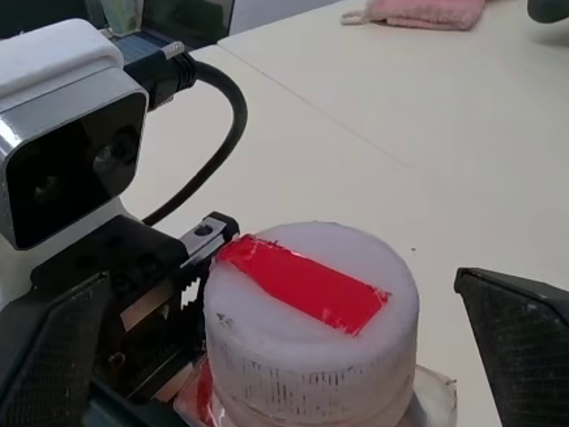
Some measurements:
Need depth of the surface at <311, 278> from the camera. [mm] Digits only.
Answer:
94
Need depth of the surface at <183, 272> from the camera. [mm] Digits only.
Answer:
147
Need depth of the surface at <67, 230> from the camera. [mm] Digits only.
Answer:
141
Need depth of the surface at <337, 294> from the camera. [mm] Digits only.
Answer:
91
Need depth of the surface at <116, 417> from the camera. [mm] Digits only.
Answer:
118
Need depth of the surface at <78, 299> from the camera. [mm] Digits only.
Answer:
82
